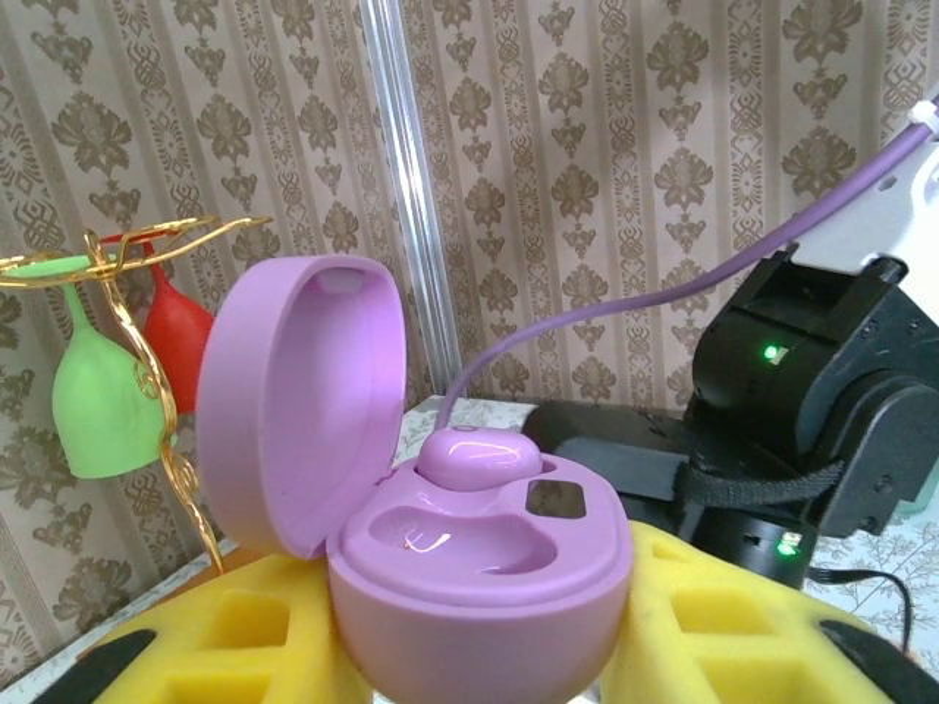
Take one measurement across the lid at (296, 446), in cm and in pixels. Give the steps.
Actual size ≈ 3.4 cm
Edges: (287, 551), (313, 257)
Size in the image = √((313 - 287)² + (551 - 257)²) = 295 px
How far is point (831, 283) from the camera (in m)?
0.20
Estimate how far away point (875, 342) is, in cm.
18.2
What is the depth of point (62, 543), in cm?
51.6
